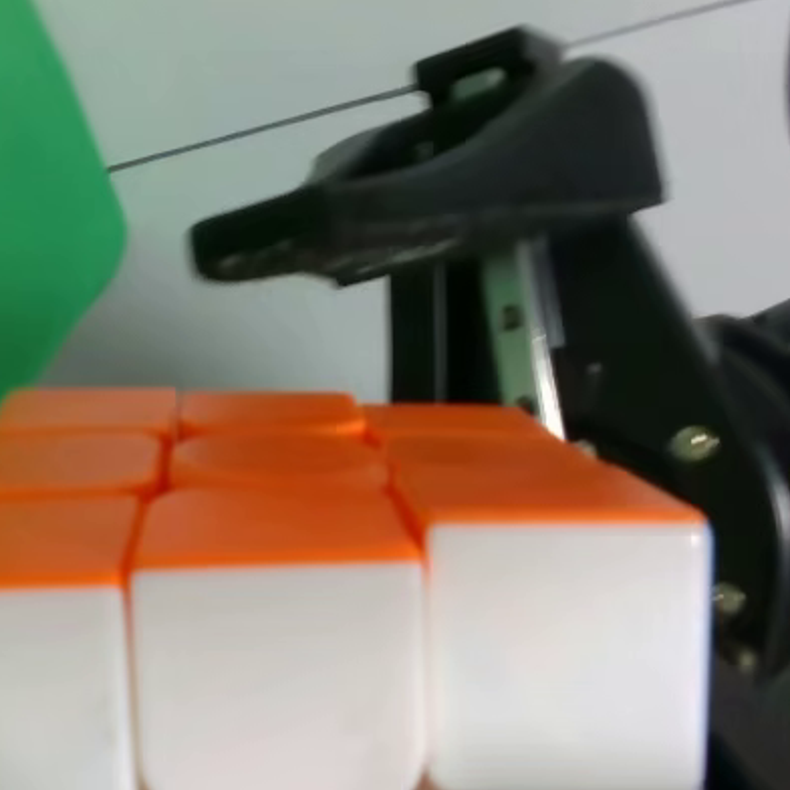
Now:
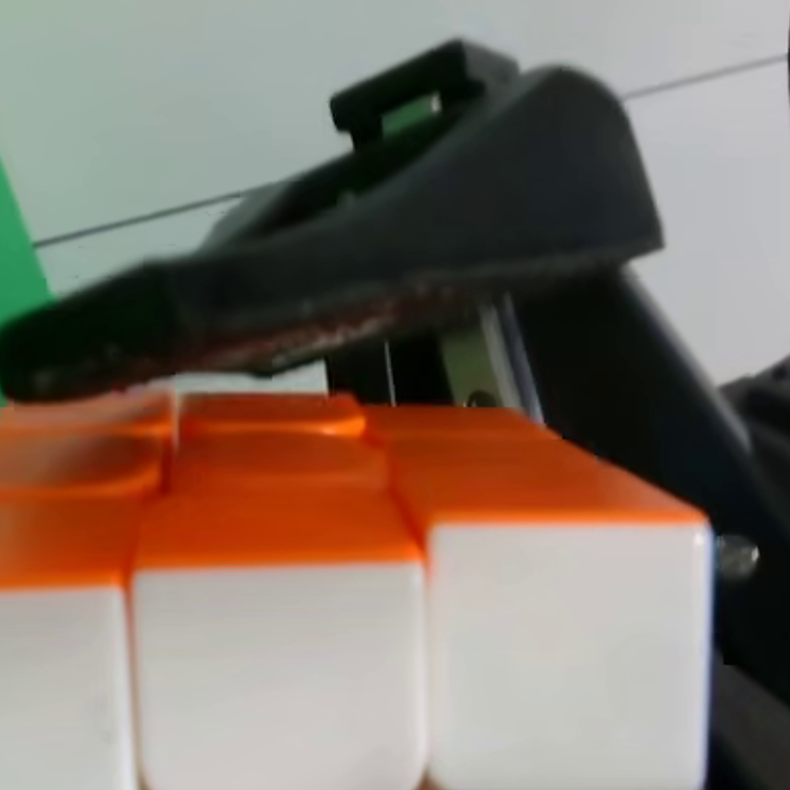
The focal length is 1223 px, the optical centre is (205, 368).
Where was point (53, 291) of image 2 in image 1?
[128, 215]
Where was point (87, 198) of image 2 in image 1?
[156, 125]
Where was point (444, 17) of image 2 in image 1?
out of view
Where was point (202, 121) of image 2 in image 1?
[258, 50]
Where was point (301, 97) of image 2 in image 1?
[350, 25]
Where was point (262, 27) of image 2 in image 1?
out of view
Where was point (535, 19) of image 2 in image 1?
out of view
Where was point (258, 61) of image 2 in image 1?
out of view
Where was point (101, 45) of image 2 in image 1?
out of view
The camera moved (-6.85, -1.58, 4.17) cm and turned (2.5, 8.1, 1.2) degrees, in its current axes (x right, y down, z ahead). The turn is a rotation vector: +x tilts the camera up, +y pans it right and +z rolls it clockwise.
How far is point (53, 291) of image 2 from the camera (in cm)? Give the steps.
Match in image 1: (128, 215)
Lens distortion: small
Corrected for the turn = (128, 215) rotated by (-2.5, -8.1, -1.2) degrees = (-50, 270)
Shift in x = -50 - 53 = -103 px
Pixels from centre = -50 - 205 = -255 px
Depth = (focal length × move right - pixels from centre × move ahead) / shift = (1223 × (-6.85) - (-255) × 4.17) / (-103) = (-8377.55 - (-1063.35)) / (-103) = -7314.2 / (-103) = 71.0 cm
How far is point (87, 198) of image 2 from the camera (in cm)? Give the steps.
Match in image 1: (156, 125)
Lens distortion: small
Corrected for the turn = (156, 125) rotated by (-2.5, -8.1, -1.2) degrees = (-23, 180)
Shift in x = -23 - 87 = -110 px
Pixels from centre = -23 - 205 = -228 px
Depth = (focal length × move right - pixels from centre × move ahead) / shift = (1223 × (-6.85) - (-228) × 4.17) / (-110) = (-8377.55 - (-950.76)) / (-110) = -7426.79 / (-110) = 67.5 cm
